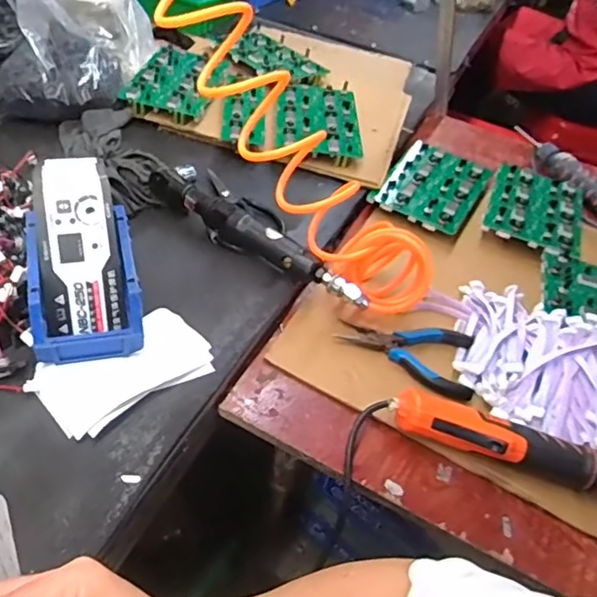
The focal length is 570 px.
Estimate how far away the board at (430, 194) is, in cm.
85.0
